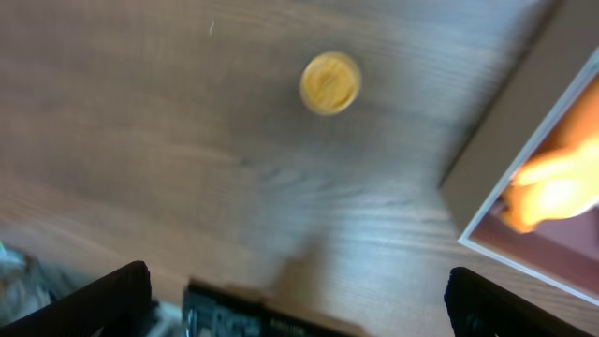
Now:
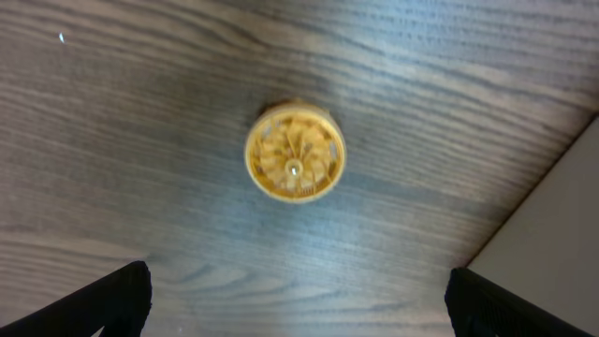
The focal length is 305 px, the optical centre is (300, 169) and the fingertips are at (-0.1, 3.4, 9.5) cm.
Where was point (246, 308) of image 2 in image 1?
[303, 203]
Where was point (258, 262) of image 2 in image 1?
[308, 166]
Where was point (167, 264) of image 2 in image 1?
[252, 168]
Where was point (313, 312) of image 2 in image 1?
[345, 207]
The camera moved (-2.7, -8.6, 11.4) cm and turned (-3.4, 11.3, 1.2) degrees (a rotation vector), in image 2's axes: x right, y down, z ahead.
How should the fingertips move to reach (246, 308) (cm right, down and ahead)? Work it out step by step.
In image 1: (303, 203)
Lens distortion: small
Without the rotation = (303, 203) rotated by (3.4, -11.3, -1.2) degrees = (243, 186)
Disparity in y = 186 - 308 = -122 px
Pixels from centre = 186 - 169 = 17 px
Depth = (focal length * move down - pixels from centre * move ahead) / disparity = (305 * (-8.6) - 17 * 11.4) / (-122) = (-2623 - 193.8) / (-122) = -2816.8 / (-122) = 23.1 cm
Right of the camera = (x - centre x) * depth / focal length = (246 - 300) * 23.1 / 305 = -4.1 cm
Down from the camera = (y - centre y) * depth / focal length = (308 - 169) * 23.1 / 305 = 10.5 cm
Offset = (right, down, depth) - fingertips = (-4.1, 10.5, 23.1) - (-0.1, 3.4, 9.5) = (-4.0, 7.1, 13.6) cm
Would the fingertips close on that exact spot? no
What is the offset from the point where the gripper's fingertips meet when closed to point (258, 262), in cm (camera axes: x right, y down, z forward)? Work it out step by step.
In image 1: (308, 166)
Lens distortion: small
Without the rotation = (308, 166) rotated by (3.4, -11.3, -1.2) degrees = (247, 148)
Disparity in y = 148 - 262 = -114 px
Pixels from centre = 148 - 169 = -21 px
Depth = (focal length * move down - pixels from centre * move ahead) / disparity = (305 * (-8.6) - (-21) * 11.4) / (-114) = (-2623 - (-239.4)) / (-114) = -2383.6 / (-114) = 20.9 cm
Right of the camera = (x - centre x) * depth / focal length = (258 - 300) * 20.9 / 305 = -2.9 cm
Down from the camera = (y - centre y) * depth / focal length = (262 - 169) * 20.9 / 305 = 6.4 cm
Offset = (right, down, depth) - fingertips = (-2.9, 6.4, 20.9) - (-0.1, 3.4, 9.5) = (-2.8, 3.0, 11.4) cm
Would the fingertips close on that exact spot? no
